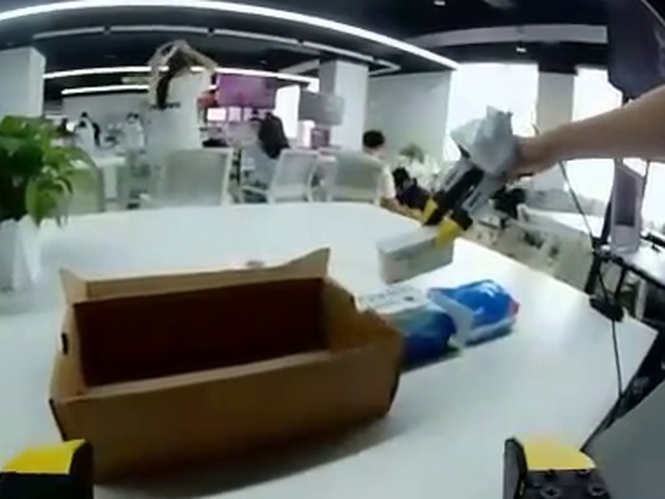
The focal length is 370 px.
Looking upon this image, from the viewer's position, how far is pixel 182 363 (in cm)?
36.4

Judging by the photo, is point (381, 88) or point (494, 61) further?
point (381, 88)

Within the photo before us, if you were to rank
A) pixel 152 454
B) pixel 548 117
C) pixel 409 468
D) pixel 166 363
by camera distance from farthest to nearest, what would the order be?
1. pixel 548 117
2. pixel 166 363
3. pixel 409 468
4. pixel 152 454

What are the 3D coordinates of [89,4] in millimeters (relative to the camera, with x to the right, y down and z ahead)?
(-2564, -2872, 2797)

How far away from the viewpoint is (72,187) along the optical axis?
556 mm

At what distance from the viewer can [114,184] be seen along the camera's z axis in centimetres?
311.2

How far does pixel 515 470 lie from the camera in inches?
3.32

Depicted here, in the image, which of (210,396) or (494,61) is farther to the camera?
(494,61)

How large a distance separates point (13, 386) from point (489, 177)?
24.59 inches

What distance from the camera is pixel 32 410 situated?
0.815ft

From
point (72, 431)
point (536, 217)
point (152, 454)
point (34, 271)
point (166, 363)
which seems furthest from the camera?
point (536, 217)

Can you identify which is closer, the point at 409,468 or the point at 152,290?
the point at 409,468

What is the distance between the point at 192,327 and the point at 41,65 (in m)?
6.414

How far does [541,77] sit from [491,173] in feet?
18.081

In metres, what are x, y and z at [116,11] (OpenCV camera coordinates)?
(-2.713, -3.286, 3.544)

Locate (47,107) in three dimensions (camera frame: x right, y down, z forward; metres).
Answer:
(-5.049, -2.798, 4.930)

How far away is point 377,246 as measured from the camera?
501 mm

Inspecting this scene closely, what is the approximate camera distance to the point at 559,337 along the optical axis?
21.09 inches

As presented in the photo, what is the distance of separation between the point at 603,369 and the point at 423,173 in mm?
4582

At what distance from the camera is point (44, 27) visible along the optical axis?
319.6 cm

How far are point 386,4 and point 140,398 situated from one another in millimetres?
5465

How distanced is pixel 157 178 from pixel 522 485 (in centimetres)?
226.0

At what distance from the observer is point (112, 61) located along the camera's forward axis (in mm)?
5147
